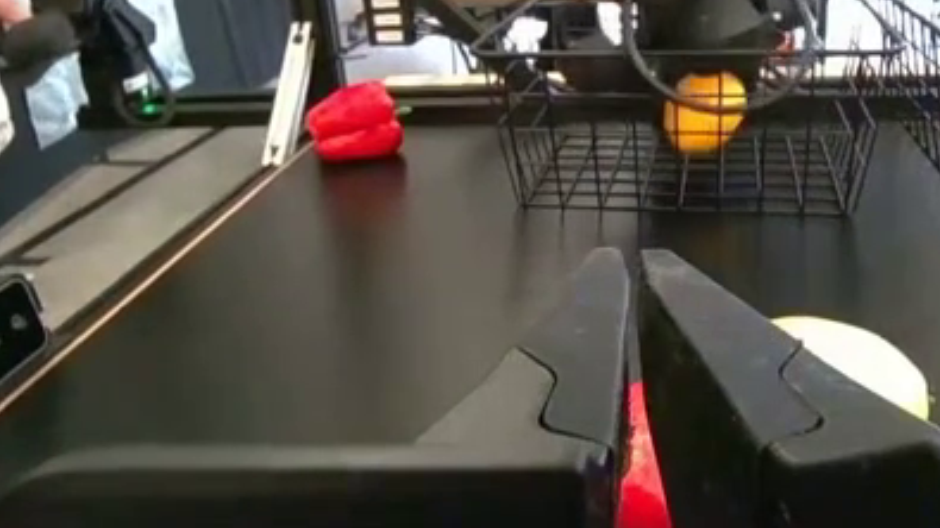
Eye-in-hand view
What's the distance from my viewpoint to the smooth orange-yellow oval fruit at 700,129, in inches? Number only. 23.1
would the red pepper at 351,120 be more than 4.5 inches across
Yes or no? No
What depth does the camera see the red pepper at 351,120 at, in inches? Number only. 26.7
